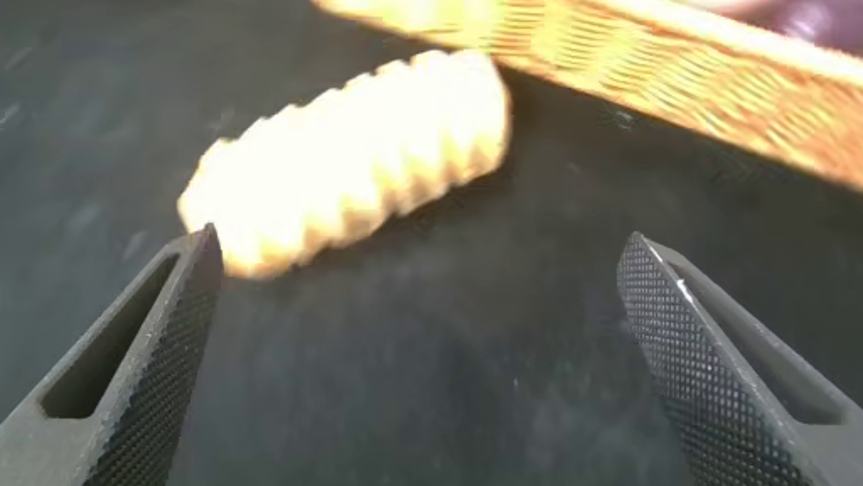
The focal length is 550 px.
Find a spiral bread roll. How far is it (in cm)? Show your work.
Position in the image: (339, 162)
Edges: (317, 98), (377, 226)
Size in the image = √((377 − 317)² + (226 − 98)²) = 141 px
Actual size ≈ 6.2 cm
Depth = focal length × actual size ÷ size in the image = 550 × 6.2 ÷ 141 = 24.2 cm
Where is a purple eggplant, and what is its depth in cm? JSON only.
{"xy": [852, 7], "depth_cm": 20.1}
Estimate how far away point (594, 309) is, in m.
0.239
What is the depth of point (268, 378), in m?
0.247
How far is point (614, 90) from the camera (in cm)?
24.3
